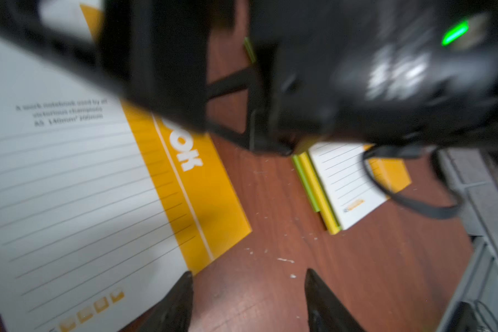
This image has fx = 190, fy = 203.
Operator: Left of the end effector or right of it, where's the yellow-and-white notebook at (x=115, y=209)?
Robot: Left
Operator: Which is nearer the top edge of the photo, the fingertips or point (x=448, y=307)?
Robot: The fingertips
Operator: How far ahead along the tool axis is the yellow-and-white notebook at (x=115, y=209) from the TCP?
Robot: Approx. 40mm
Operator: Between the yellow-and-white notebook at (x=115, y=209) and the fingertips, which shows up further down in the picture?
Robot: The fingertips
